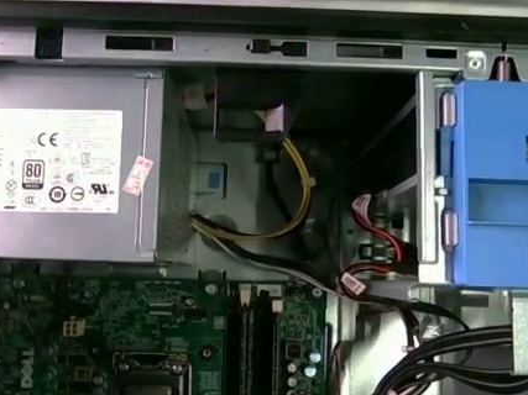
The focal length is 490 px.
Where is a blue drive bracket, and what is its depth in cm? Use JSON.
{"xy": [511, 168], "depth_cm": 18.9}
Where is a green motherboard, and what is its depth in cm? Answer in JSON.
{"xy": [104, 374], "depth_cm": 32.8}
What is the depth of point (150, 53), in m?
0.19
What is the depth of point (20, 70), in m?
0.20
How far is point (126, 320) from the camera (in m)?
0.33
